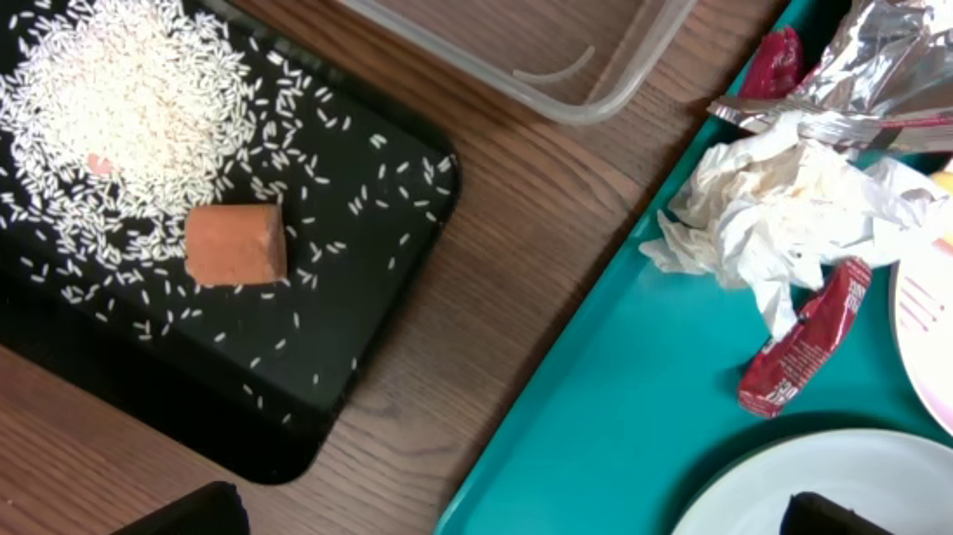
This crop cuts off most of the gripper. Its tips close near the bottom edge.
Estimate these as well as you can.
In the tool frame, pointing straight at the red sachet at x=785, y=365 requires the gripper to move down.
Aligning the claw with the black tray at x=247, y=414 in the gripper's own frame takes 14.1 cm to the left and 10.7 cm down.
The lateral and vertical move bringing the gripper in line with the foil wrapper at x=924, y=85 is 16.1 cm to the right and 5.6 cm up.
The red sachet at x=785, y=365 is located 21.1 cm from the end effector's fingertips.
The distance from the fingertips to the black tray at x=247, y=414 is 24.7 cm.
